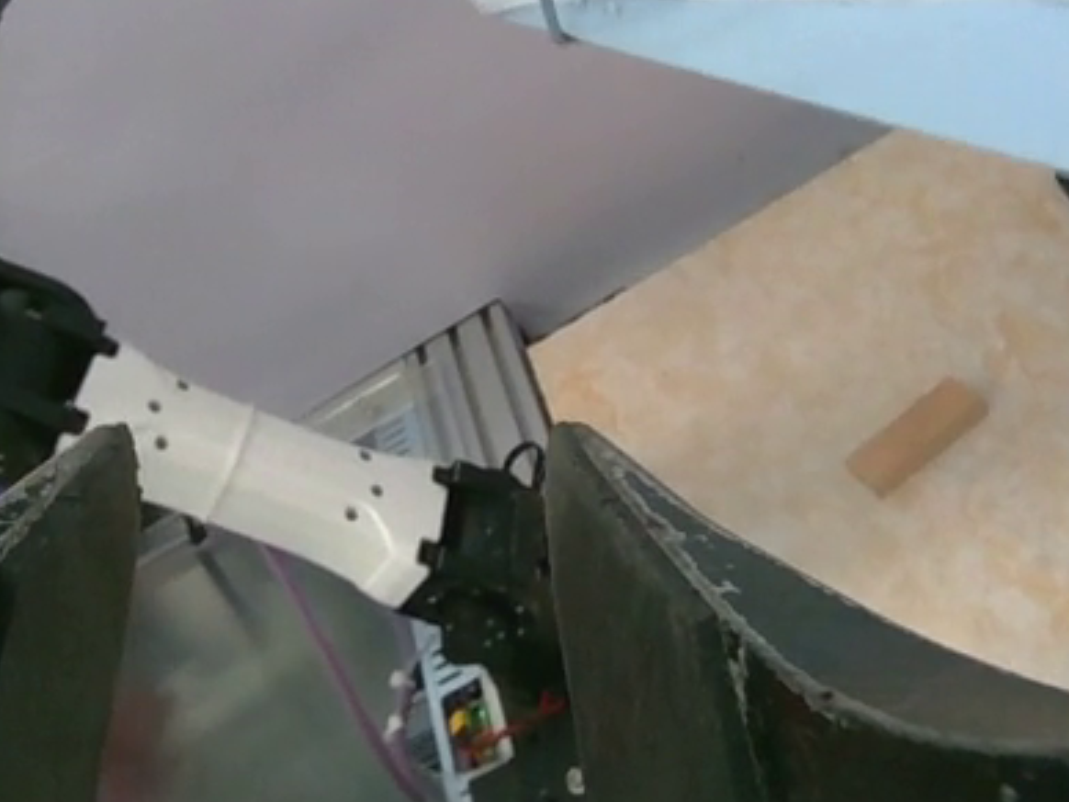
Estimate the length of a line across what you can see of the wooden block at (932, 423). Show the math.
Real span ≈ 7.9 cm
Opposite edges: (860, 481), (974, 390)
Apparent span = sqrt((974 - 860)^2 + (481 - 390)^2) = 146 px
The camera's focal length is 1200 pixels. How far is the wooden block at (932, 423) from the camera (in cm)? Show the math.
Depth = focal length * real span / apparent span = 1200 * 7.9 / 146 = 64.9 cm
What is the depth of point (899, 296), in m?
0.727
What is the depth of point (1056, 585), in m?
0.568
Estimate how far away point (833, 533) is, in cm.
65.3
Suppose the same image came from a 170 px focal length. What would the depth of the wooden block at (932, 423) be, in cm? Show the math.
Depth = focal length * real span / apparent span = 170 * 7.9 / 146 = 9.2 cm
